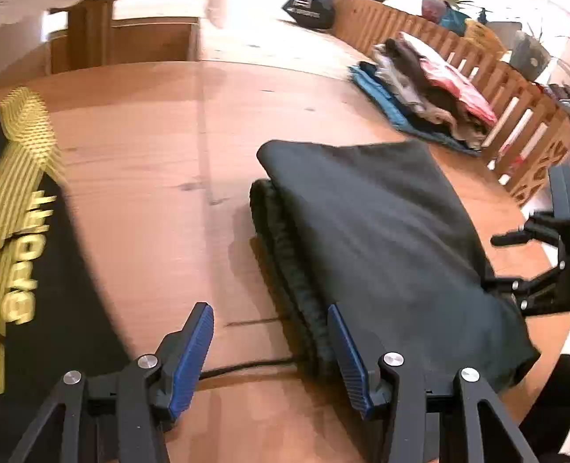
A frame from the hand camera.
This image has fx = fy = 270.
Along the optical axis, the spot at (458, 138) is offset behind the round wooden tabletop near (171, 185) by 8.2 inches.
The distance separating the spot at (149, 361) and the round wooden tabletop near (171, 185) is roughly 7.7 inches.
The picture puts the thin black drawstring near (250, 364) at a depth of 6.1 inches.
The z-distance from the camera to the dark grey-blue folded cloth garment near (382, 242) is 7.6 inches.
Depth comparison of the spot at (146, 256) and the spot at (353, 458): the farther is the spot at (146, 256).
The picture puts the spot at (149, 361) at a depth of 2.8 inches.
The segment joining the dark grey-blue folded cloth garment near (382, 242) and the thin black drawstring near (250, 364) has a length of 5.0 inches.
